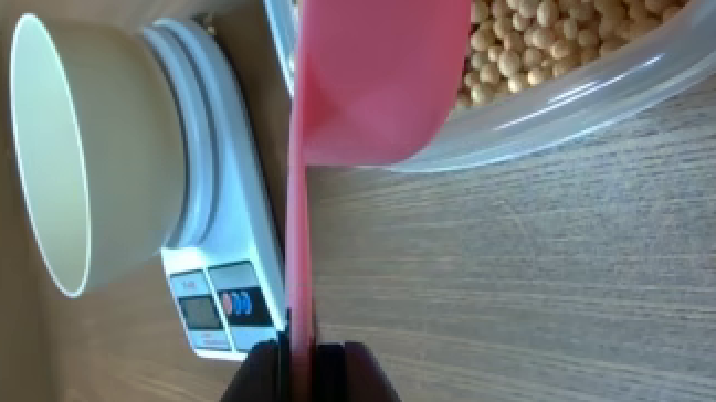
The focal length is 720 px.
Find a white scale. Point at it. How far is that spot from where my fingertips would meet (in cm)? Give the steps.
Where the fingertips would meet: at (311, 376), depth: about 9.5 cm
White scale: at (219, 255), depth: about 42.7 cm
Forward = object depth - fingertip depth = 42.7 - 9.5 = 33.2 cm
Right of the fingertips: about -5.5 cm
Down from the fingertips: about 4.9 cm
Total distance = sqrt(forward^2 + right^2 + down^2) = sqrt(33.2^2 + (-5.5)^2 + 4.9^2) = 34.0 cm
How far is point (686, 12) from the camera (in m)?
0.12
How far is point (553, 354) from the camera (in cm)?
24.9
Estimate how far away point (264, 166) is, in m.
0.41
